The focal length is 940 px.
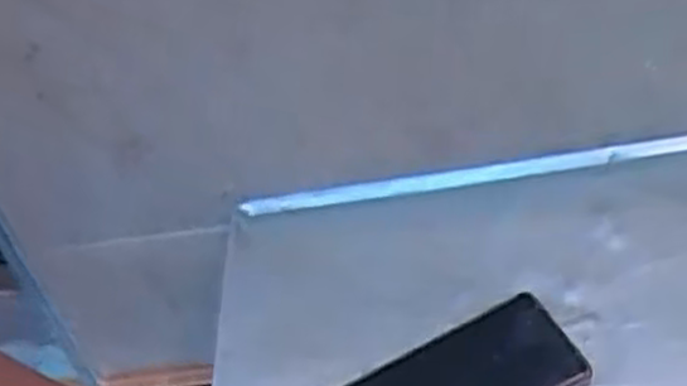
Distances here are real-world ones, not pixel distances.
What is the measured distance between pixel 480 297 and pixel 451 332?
4.1 centimetres

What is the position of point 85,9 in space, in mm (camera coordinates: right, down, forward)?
(-158, -112, 615)

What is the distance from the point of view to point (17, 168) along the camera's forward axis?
2.335 feet

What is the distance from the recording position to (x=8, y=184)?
0.724 m

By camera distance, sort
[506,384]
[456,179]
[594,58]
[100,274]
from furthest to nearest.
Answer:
[100,274], [456,179], [594,58], [506,384]

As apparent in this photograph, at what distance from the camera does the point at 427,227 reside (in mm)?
671

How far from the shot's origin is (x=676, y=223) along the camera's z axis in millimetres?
608

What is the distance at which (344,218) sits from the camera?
2.283ft

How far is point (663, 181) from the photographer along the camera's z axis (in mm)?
631

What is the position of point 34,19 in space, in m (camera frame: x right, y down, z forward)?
(-0.190, -0.107, 0.621)

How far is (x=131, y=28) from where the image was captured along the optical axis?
621mm

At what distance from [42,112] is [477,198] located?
305 mm

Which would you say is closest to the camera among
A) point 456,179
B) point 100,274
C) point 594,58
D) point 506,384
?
point 506,384

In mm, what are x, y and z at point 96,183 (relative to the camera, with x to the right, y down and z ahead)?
(-180, -6, 722)

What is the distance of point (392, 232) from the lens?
26.63 inches

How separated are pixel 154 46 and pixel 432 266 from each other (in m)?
0.233

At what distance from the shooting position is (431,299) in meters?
0.629

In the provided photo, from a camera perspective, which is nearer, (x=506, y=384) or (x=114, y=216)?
(x=506, y=384)

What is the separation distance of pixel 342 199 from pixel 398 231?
5.4 cm

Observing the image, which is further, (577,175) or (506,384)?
(577,175)

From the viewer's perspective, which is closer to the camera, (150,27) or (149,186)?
(150,27)

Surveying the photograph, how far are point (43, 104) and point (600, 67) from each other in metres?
0.378

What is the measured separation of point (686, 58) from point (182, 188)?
0.373 m
